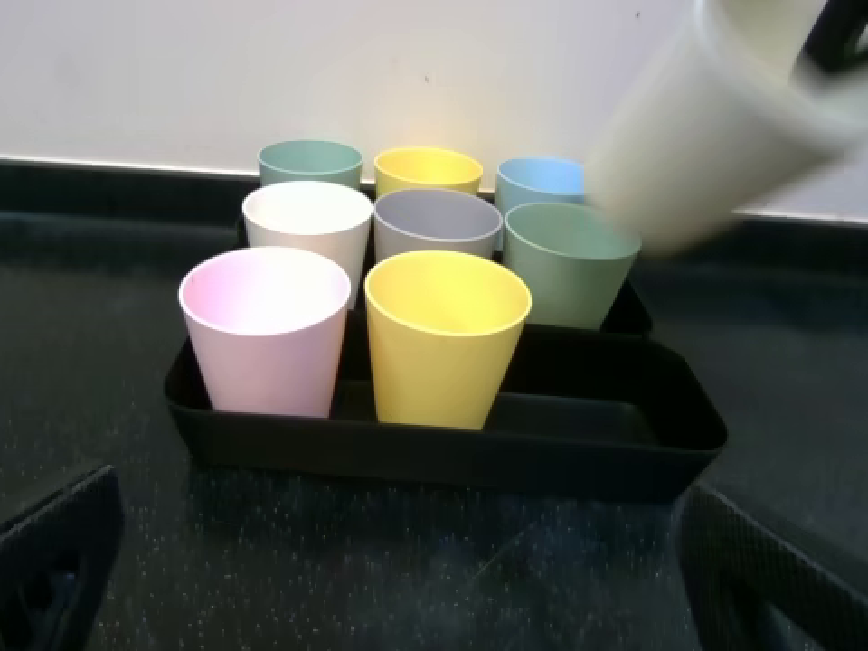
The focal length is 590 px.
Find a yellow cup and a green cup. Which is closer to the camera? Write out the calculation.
Yellow cup: at (447, 299), depth ≈ 29.7 cm
Green cup: at (565, 232), depth ≈ 36.8 cm
Compare the depths: 29.7 < 36.8
Closer: yellow cup
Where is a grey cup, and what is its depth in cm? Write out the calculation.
Pixel: (443, 219)
Endpoints: (374, 226), (501, 222)
Apparent size = sqrt((501 - 374)^2 + (226 - 222)^2) = 127 px
Real size ≈ 7.7 cm
Depth = focal length * real size / apparent size = 590 * 7.7 / 127 = 35.8 cm
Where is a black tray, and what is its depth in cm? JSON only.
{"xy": [608, 398], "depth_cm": 34.7}
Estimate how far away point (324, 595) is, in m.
0.241
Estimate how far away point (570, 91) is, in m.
0.478
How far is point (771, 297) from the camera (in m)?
0.474
